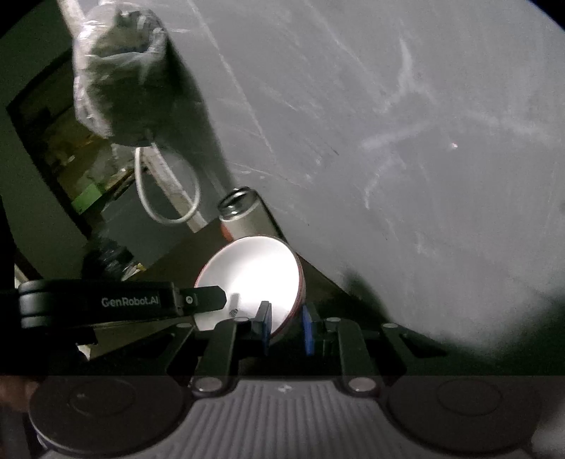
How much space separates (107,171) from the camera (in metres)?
1.610

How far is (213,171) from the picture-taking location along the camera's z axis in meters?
0.651

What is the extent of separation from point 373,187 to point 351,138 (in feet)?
0.099

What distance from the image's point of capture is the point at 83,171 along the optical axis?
1.509m

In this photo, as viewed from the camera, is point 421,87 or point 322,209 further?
point 322,209

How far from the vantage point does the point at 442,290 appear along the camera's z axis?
0.136 meters

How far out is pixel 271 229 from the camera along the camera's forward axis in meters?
0.399

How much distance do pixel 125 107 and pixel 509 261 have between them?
1.470 ft

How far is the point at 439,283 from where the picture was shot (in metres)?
0.136

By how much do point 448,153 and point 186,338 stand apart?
11.5cm

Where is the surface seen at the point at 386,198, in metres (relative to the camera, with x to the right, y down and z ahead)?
(0.054, -0.024, 0.135)

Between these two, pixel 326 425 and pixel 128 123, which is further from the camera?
pixel 128 123

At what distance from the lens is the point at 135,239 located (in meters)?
1.097

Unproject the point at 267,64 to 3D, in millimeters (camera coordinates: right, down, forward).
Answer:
(-13, -112, 138)

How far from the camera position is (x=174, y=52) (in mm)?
256

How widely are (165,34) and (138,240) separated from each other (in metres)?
1.063

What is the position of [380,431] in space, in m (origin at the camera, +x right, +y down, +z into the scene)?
(0.018, 0.036, 0.038)

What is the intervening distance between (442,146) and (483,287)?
0.074m

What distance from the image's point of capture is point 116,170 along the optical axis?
1646 millimetres

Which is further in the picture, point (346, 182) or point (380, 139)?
point (346, 182)

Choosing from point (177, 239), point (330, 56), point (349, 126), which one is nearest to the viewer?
point (330, 56)

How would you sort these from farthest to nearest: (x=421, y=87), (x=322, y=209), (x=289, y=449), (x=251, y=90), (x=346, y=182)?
(x=322, y=209)
(x=251, y=90)
(x=346, y=182)
(x=421, y=87)
(x=289, y=449)

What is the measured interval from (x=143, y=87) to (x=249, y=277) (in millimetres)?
314
